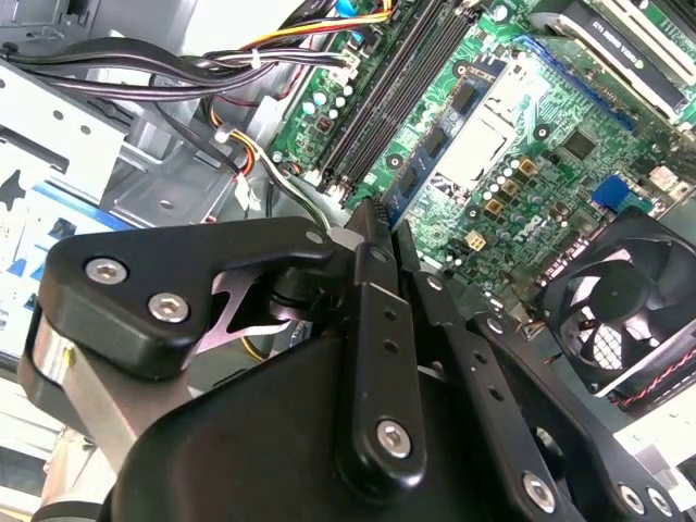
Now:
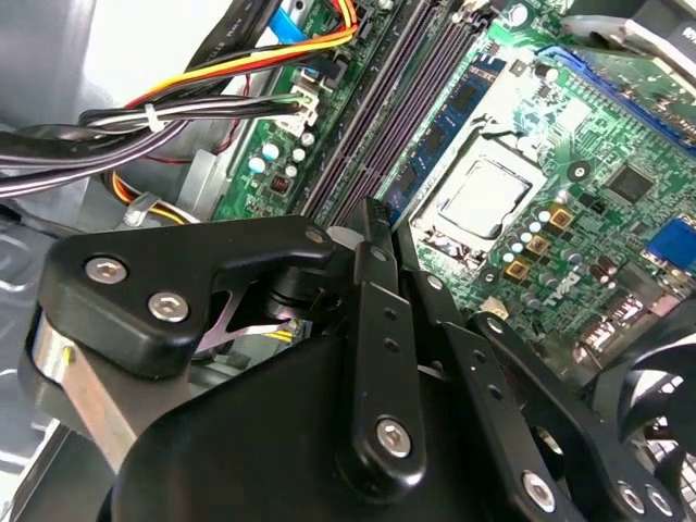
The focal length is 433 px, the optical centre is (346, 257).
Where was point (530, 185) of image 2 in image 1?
[505, 139]
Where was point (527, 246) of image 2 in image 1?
[502, 187]
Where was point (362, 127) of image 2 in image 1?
[387, 86]
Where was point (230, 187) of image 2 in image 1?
[284, 127]
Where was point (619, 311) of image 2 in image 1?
[571, 248]
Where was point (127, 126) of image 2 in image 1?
[238, 62]
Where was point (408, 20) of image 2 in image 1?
[425, 8]
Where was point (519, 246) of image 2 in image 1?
[495, 187]
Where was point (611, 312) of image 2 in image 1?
[565, 249]
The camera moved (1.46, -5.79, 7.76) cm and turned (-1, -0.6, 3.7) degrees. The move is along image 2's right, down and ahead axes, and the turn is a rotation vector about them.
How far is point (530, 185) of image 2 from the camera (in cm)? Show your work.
In image 1: (505, 139)
Lens distortion: small
Corrected for the turn = (505, 139) rotated by (1, 0.6, -3.7) degrees = (503, 120)
Disparity in y = 120 - 185 = -65 px
Pixels from centre = 120 - 257 = -137 px
Depth = (focal length * move down - pixels from centre * move ahead) / disparity = (433 * (-5.79) - (-137) * 7.76) / (-65) = (-2507.07 - (-1063.12)) / (-65) = -1443.95 / (-65) = 22.2 cm
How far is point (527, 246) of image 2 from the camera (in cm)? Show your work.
In image 1: (502, 187)
Lens distortion: small
Corrected for the turn = (502, 187) rotated by (1, 0.6, -3.7) degrees = (503, 169)
Disparity in y = 169 - 246 = -77 px
Pixels from centre = 169 - 257 = -88 px
Depth = (focal length * move down - pixels from centre * move ahead) / disparity = (433 * (-5.79) - (-88) * 7.76) / (-77) = (-2507.07 - (-682.88)) / (-77) = -1824.19 / (-77) = 23.7 cm
